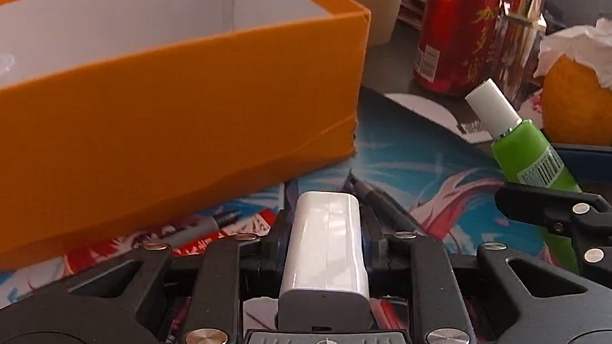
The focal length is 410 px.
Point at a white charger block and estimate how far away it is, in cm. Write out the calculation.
Pixel: (326, 248)
Endpoints: (285, 262), (363, 262)
Apparent span = 363 − 285 = 78 px
True span ≈ 2.0 cm
Depth = focal length × true span ÷ apparent span = 410 × 2.0 ÷ 78 = 10.5 cm
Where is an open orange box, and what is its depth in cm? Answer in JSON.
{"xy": [118, 91], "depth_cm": 15.7}
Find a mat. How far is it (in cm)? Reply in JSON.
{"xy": [427, 174], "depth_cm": 27.3}
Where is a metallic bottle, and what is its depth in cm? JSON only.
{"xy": [521, 36], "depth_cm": 32.6}
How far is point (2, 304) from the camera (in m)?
0.147
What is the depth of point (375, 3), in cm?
42.2
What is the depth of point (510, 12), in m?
0.326
